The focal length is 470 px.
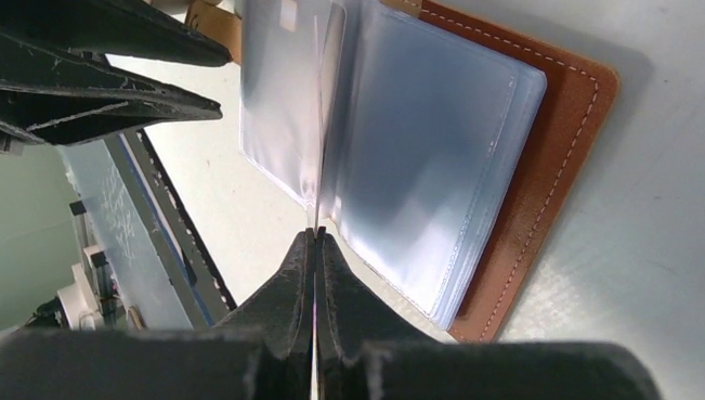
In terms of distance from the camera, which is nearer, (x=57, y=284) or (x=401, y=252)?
(x=401, y=252)

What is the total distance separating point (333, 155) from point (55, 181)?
166.0 centimetres

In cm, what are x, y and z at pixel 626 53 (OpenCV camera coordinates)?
(6.0, -3.2, 10.4)

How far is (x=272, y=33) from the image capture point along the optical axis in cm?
17.9

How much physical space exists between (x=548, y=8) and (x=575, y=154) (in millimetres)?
36

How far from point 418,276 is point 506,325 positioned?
32mm

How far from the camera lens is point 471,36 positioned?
12.8 centimetres

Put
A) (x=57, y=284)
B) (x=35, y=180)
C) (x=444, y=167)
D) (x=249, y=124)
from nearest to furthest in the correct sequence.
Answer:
(x=444, y=167) < (x=249, y=124) < (x=35, y=180) < (x=57, y=284)

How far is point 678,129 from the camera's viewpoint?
10.2 centimetres

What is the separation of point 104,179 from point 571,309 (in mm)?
631

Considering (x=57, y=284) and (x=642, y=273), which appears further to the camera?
(x=57, y=284)

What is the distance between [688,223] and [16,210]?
183.0 centimetres

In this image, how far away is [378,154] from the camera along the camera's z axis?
0.162m

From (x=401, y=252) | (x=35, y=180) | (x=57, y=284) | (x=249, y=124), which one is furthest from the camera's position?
(x=57, y=284)

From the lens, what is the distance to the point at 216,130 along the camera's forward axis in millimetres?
289

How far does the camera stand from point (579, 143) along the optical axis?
0.378ft

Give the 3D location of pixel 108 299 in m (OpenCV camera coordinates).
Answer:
(-0.522, 0.214, 0.966)

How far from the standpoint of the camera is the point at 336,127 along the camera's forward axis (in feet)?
0.536

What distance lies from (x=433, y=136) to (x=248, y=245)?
0.190 metres

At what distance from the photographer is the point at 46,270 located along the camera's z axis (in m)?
1.774

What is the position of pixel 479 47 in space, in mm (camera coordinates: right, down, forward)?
(33, -40, 123)

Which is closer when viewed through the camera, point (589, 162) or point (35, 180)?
point (589, 162)

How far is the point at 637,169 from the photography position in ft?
0.363
